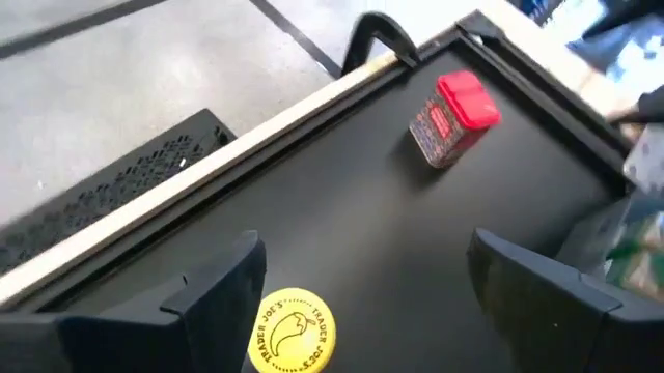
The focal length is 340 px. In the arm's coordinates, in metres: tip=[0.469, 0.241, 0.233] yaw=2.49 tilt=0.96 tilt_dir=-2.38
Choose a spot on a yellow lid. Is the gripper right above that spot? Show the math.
Yellow lid: pixel (296, 330)
Where the gripper would land: (320, 313)
Error right in the image ~ -0.012 m
Error up in the image ~ -0.008 m
Image right, in the arm's axes = (cos(yaw), sin(yaw)) = (cos(2.49), sin(2.49)) = (-0.795, 0.606)
Image up, in the arm's axes = (-sin(yaw), cos(yaw)) = (-0.606, -0.795)
Move = error right * image right + error up * image up = -0.012 * (-0.795, 0.606) + (-0.008) * (-0.606, -0.795) = (0.014, -0.001) m
New position = tip + move = (0.469, 0.241) + (0.014, -0.001) = (0.483, 0.240) m
Distance to move = sqrt(0.014**2 + (-0.001)**2) = 0.014 m
Lined up (within 0.02 m)? 0.014 < 0.02, so yes
